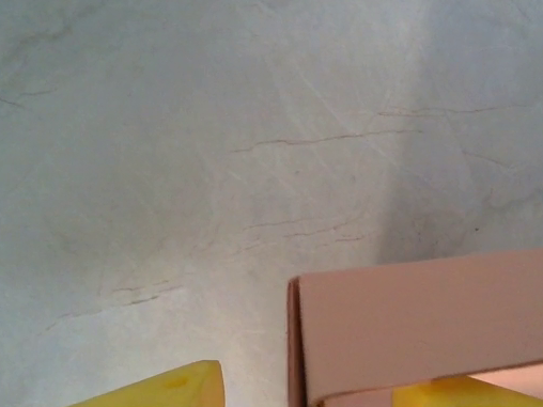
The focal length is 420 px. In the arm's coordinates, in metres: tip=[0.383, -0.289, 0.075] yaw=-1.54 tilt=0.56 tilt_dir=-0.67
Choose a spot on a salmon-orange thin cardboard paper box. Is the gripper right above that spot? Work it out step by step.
Salmon-orange thin cardboard paper box: at (433, 330)
Going straight down, the gripper lands at: (249, 324)
Gap right in the image ≈ 0.016 m
Gap up in the image ≈ 0.017 m
Image right, in the arm's axes = (cos(yaw), sin(yaw)) = (cos(-1.54), sin(-1.54)) = (0.031, -1.000)
Image up, in the arm's axes = (-sin(yaw), cos(yaw)) = (1.000, 0.031)
Move = gap right × image right + gap up × image up = 0.016 × (0.031, -1.000) + 0.017 × (1.000, 0.031) = (0.017, -0.015) m
Target = tip + move = (0.383, -0.289) + (0.017, -0.015) = (0.400, -0.304) m
Length of the move = √(0.017² + (-0.015)²) = 0.023 m
Lined up (within 0.02 m)? 0.023 ≥ 0.02, so no
